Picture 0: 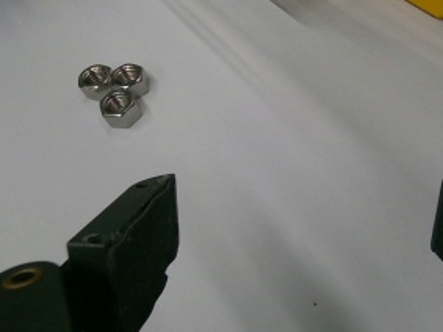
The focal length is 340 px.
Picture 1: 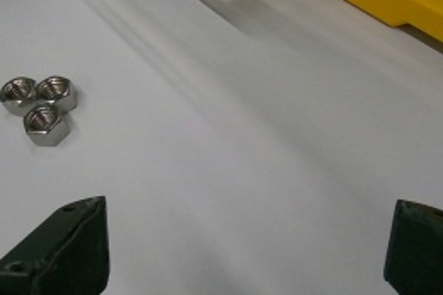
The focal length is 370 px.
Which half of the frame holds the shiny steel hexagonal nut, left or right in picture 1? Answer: Left.
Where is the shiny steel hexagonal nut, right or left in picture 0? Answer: Left.
